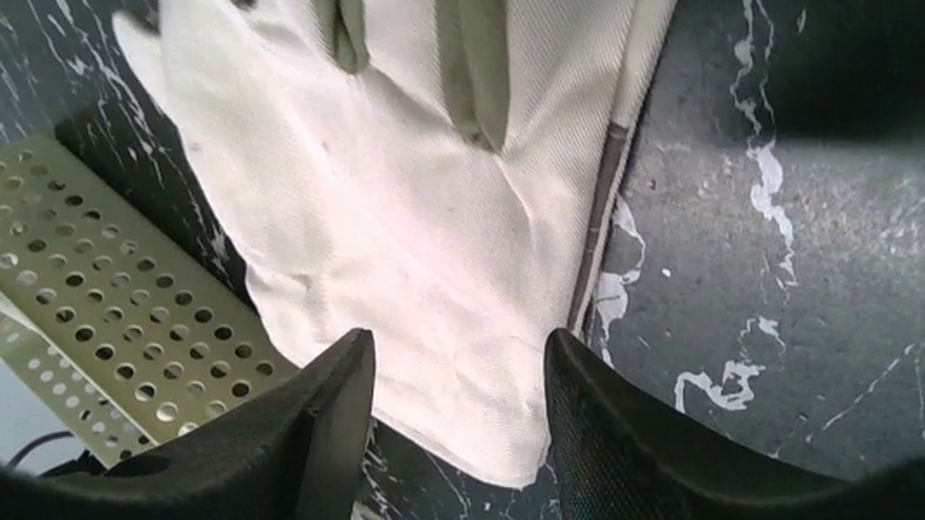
> Relative to where the hand is now, is the fabric at column 360, row 209 left or right?
left
> How far forward is the fabric at column 360, row 209, measured from the fingertips along where the gripper points in cm?
approx. 6.6 cm
